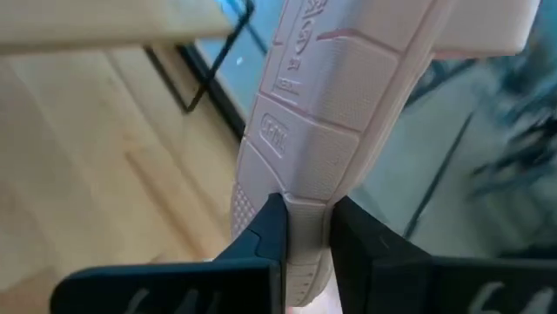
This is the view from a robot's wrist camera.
The spot at pixel (x=148, y=191) is it farther from camera than the spot at pixel (x=322, y=232)? Yes.
Is it the case that the spot at pixel (x=179, y=173) lies farther from the camera than the spot at pixel (x=87, y=199)? Yes.
depth from camera for the spot at pixel (x=218, y=120) Around 41 cm.
